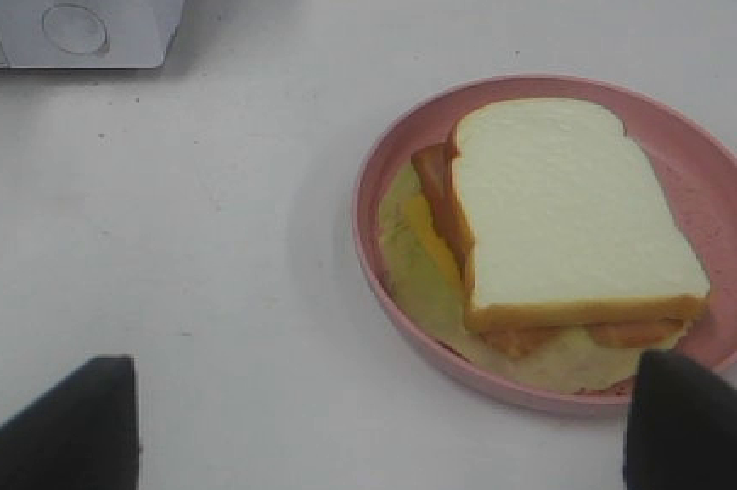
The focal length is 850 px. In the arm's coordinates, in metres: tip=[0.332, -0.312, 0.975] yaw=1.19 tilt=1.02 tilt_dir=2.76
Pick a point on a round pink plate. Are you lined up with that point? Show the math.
Round pink plate: at (731, 214)
Going straight down, the gripper lands: below the image
Gap right in the image ≈ 0.190 m
Gap up in the image ≈ 0.213 m
Image right, in the arm's axes = (cos(yaw), sin(yaw)) = (cos(1.19), sin(1.19)) = (0.372, 0.928)
Image up, in the arm's axes = (-sin(yaw), cos(yaw)) = (-0.928, 0.372)
Move = gap right × image right + gap up × image up = 0.190 × (0.372, 0.928) + 0.213 × (-0.928, 0.372) = (-0.127, 0.256) m
New position = tip + move = (0.332, -0.312) + (-0.127, 0.256) = (0.205, -0.056) m
Distance to move = √((-0.127)² + 0.256²) = 0.286 m
Lined up (within 0.02 m)? 0.286 ≥ 0.02, so no
